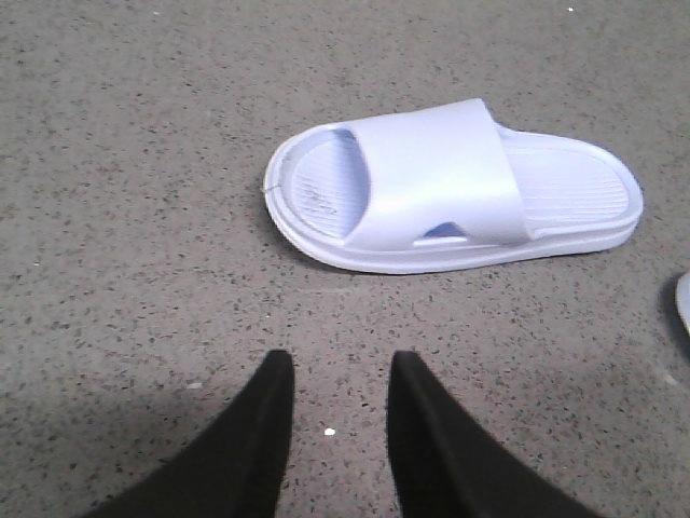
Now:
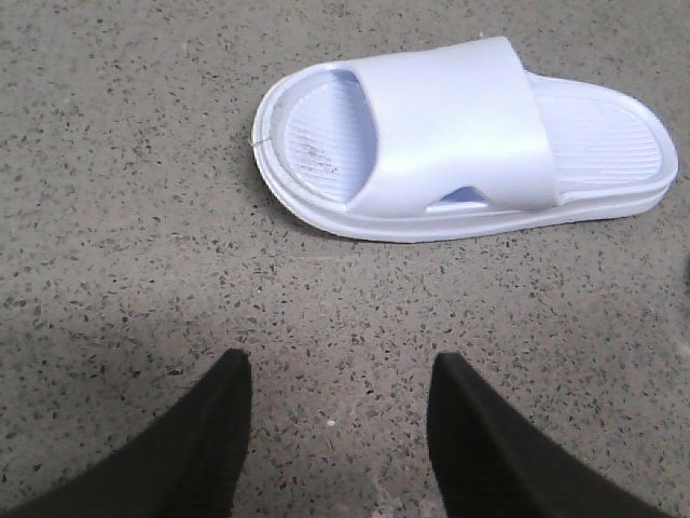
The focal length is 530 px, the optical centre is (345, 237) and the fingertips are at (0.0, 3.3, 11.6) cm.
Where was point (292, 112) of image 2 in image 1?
[298, 164]
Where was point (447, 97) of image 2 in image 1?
[430, 149]
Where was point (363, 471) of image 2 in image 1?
[359, 474]
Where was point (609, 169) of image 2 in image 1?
[580, 209]
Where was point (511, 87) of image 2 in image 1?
[484, 139]
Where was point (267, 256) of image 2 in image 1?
[275, 286]
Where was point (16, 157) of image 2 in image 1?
[66, 205]
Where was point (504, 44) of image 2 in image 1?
[479, 105]
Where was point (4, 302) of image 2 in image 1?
[51, 325]
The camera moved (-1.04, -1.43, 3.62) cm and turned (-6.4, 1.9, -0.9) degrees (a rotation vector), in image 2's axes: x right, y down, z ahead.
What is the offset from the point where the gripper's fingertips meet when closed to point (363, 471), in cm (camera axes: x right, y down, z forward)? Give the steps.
Match in image 1: (359, 474)
Lens distortion: small
With the camera's turn undone = (359, 474) rotated by (6.4, -1.9, 0.9) degrees = (338, 406)
Shift in y = 406 − 471 = -65 px
Pixels from centre = 406 − 237 = 169 px
Depth = (focal length × move down − pixels from centre × move ahead) ÷ shift = (530 × (-1.43) − 169 × 3.62) ÷ (-65) = (-757.9 − 611.78) ÷ (-65) = -1369.68 ÷ (-65) = 21.1 cm
Right of the camera = (x − centre x) × depth ÷ focal length = (363 − 345) × 21.1 ÷ 530 = 0.7 cm
Down from the camera = (y − centre y) × depth ÷ focal length = (471 − 237) × 21.1 ÷ 530 = 9.3 cm
Offset = (right, down, depth) − fingertips = (0.7, 9.3, 21.1) − (0.0, 3.3, 11.6) = (0.7, 6.0, 9.5) cm
If I closed now, would that point be between the fingertips? no
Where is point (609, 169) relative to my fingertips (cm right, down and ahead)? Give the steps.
Match in image 1: (580, 209)
Lens distortion: small
With the camera's turn undone = (580, 209) rotated by (6.4, -1.9, 0.9) degrees = (563, 153)
Shift in x = 563 − 609 = -46 px
Pixels from centre = 563 − 345 = 218 px
Depth = (focal length × move right − pixels from centre × move ahead) ÷ shift = (530 × (-1.04) − 218 × 3.62) ÷ (-46) = (-551.2 − 789.16) ÷ (-46) = -1340.36 ÷ (-46) = 29.1 cm
Right of the camera ≈ 14.3 cm
Down from the camera ≈ -3.7 cm
Offset = (right, down, depth) − fingertips = (14.3, -3.7, 29.1) − (0.0, 3.3, 11.6) = (14.3, -7.0, 17.5) cm
If I closed now, would that point be between the fingertips? no
